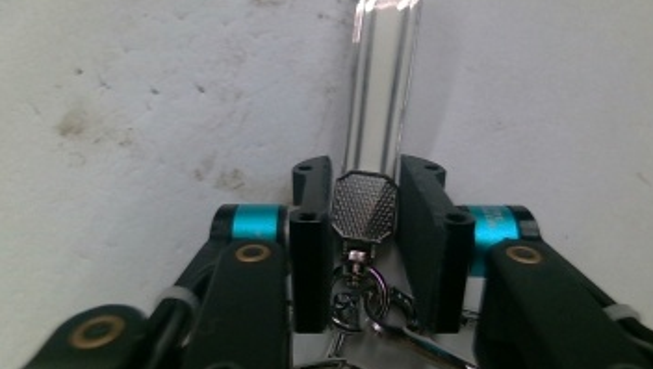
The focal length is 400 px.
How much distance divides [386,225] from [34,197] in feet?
0.322

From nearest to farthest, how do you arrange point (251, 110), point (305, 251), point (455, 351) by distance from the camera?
point (305, 251) < point (455, 351) < point (251, 110)

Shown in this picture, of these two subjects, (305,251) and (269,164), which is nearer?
(305,251)

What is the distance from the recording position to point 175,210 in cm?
11.2

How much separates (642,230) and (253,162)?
113mm

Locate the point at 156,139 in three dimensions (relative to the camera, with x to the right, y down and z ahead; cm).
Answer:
(-5.0, -1.3, 11.9)

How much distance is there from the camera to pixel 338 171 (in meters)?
0.101

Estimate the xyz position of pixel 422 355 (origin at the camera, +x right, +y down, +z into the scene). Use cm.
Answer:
(2.4, 4.3, 10.0)

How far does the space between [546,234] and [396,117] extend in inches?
2.15

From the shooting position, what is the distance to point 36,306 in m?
0.104

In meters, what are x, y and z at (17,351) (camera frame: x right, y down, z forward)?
(-0.078, 0.042, 0.101)

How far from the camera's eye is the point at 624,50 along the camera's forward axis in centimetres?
13.1

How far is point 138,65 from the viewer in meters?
0.127

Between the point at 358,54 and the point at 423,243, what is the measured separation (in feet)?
0.179

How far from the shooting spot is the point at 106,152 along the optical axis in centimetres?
11.7

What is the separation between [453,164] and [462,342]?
0.049 m

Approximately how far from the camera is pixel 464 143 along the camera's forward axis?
12.0 centimetres

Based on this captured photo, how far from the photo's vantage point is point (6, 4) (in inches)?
5.25

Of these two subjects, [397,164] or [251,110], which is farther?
[251,110]

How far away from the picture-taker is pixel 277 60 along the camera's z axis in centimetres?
12.8

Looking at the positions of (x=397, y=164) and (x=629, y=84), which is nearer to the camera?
(x=397, y=164)

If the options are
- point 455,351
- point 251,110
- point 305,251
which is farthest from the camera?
point 251,110
